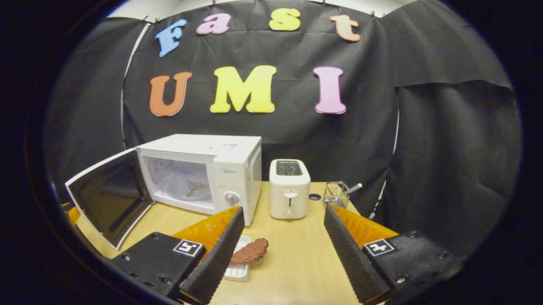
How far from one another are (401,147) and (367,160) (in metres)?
0.23

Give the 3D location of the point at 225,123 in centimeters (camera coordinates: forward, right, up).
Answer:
(84.4, -25.3, 17.7)

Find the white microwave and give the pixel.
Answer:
[207,172]

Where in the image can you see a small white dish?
(236,273)

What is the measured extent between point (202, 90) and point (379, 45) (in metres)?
1.17

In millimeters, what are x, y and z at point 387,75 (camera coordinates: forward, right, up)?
(672, 704, 527)

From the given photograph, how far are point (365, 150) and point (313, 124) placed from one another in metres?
0.36

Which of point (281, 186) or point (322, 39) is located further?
point (322, 39)

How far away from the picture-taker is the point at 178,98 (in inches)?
30.89

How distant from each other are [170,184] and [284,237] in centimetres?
47.6

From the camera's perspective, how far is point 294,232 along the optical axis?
0.42 metres

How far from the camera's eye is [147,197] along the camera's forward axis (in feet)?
1.43

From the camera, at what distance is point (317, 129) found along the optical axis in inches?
31.72

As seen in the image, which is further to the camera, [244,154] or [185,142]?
[185,142]

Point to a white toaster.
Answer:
(289, 189)

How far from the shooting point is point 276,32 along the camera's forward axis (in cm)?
68.5

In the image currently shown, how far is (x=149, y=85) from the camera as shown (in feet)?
2.36

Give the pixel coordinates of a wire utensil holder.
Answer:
[337,193]

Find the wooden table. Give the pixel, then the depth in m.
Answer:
(302,261), 0.296 m

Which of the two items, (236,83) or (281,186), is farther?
(236,83)

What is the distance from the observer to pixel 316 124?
0.80m

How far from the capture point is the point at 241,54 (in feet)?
2.42
